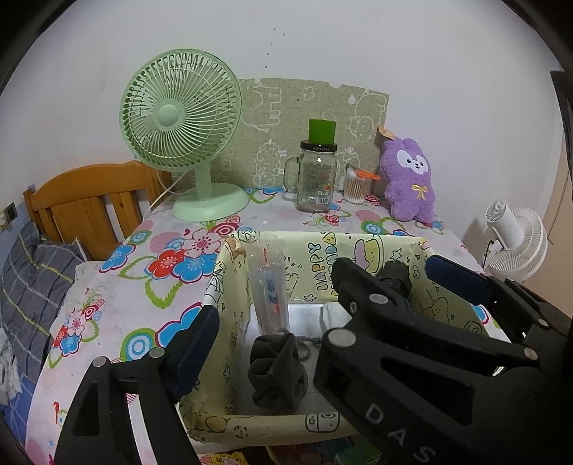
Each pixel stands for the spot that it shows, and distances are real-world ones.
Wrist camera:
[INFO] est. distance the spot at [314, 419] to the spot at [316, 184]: 38.8 centimetres
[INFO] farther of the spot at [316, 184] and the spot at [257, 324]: The spot at [316, 184]
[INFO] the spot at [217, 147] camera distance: 31.9 centimetres
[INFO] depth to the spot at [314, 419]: 7.4 centimetres
